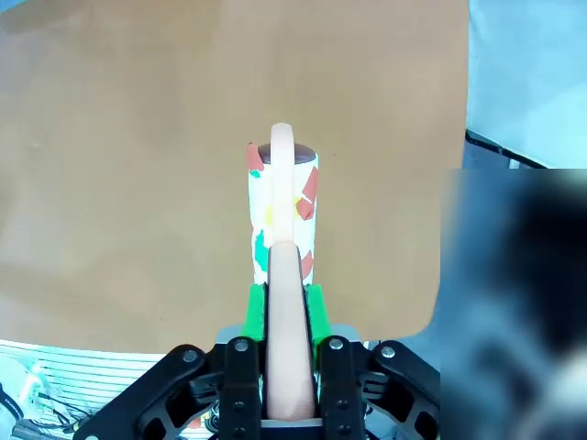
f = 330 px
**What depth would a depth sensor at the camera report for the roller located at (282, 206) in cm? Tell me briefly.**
About 17 centimeters from the camera.

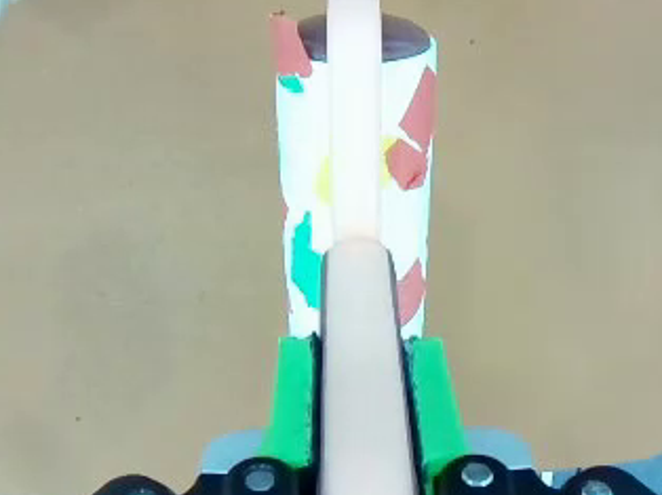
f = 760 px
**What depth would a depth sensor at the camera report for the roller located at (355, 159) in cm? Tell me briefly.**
About 17 centimeters from the camera.

